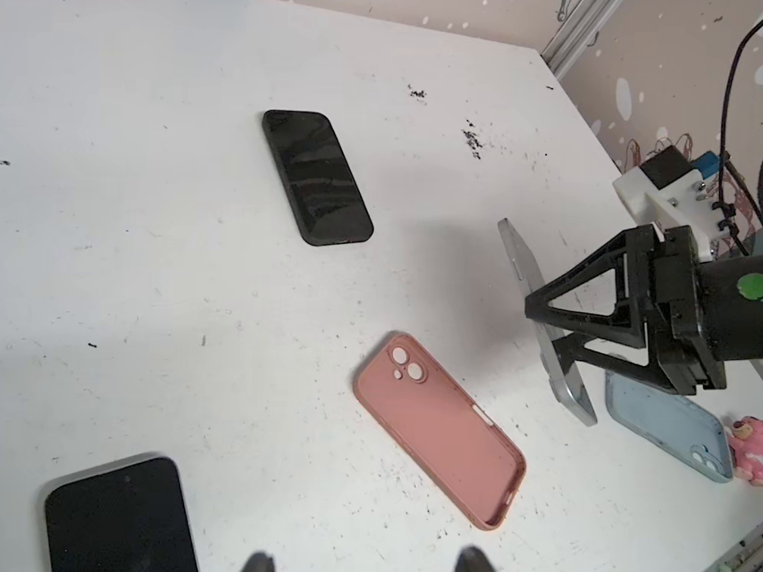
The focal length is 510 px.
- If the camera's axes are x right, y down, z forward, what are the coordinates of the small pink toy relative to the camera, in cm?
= (40.6, 15.0, 53.8)
